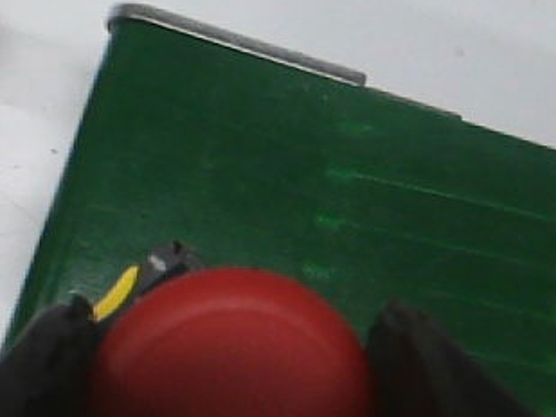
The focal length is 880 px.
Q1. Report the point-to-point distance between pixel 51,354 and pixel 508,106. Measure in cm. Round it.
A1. Close to 29cm.

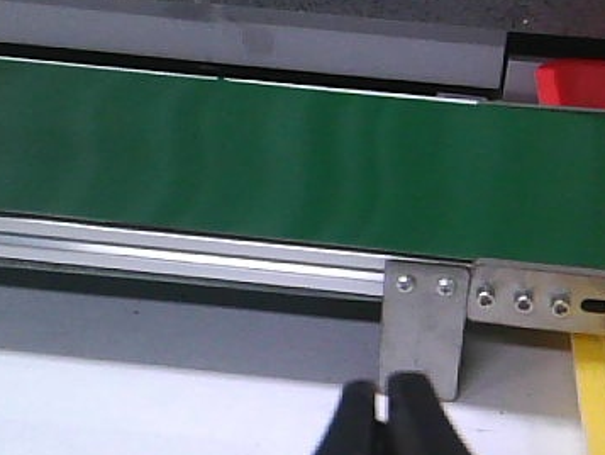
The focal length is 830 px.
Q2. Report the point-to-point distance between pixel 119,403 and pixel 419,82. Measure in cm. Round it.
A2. Close to 37cm.

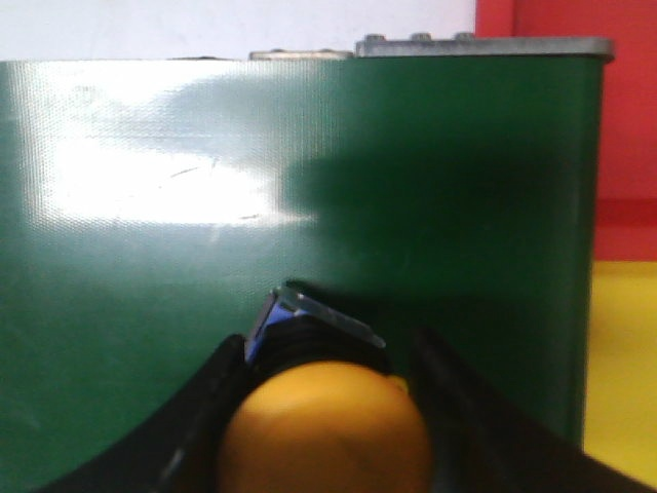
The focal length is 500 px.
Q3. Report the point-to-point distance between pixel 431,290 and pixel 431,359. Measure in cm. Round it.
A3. Close to 7cm.

